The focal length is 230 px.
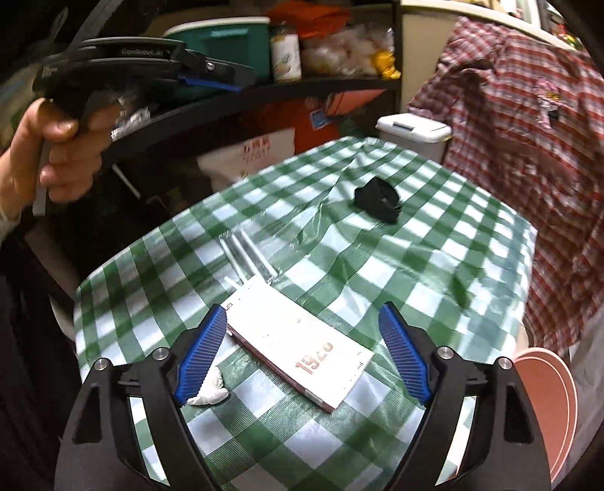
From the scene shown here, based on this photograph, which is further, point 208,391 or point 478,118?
point 478,118

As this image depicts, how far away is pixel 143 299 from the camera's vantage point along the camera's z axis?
0.734ft

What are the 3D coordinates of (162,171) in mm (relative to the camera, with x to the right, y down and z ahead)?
(-330, -180, 456)

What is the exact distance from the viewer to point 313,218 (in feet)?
0.92

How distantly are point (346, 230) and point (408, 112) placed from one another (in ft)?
2.28

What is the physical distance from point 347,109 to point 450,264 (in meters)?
0.60

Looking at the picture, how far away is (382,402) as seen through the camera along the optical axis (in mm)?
144

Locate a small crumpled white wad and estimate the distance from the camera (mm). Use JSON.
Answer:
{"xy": [211, 391], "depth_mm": 145}

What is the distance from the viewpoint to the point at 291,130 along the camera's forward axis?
21.83 inches

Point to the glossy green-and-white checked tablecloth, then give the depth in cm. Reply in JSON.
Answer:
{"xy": [434, 264], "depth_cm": 22.2}

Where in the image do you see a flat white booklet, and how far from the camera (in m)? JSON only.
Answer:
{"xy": [298, 342], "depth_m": 0.153}

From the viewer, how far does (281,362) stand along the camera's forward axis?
14.3 cm

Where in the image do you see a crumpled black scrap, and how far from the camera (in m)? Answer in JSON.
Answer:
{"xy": [378, 198], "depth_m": 0.287}

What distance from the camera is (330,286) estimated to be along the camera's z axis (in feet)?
0.75

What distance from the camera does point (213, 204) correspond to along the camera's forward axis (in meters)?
0.35

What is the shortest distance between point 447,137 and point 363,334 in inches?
27.56

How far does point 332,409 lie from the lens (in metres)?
0.12

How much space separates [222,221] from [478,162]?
78.7 cm

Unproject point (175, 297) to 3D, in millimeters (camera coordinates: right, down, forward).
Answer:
(-140, 56, 226)

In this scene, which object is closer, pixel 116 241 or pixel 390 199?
pixel 390 199
